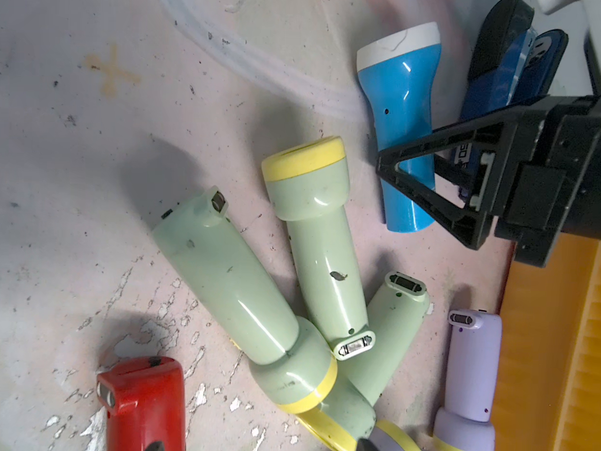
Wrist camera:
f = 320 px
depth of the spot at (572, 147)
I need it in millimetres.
151 millimeters.
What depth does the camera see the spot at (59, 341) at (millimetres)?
135 millimeters.
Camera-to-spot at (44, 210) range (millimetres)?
132 millimeters.
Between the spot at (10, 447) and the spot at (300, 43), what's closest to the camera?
The spot at (10, 447).
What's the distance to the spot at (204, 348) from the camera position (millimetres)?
176 millimeters.
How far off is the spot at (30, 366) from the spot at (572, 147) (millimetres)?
249 millimeters.
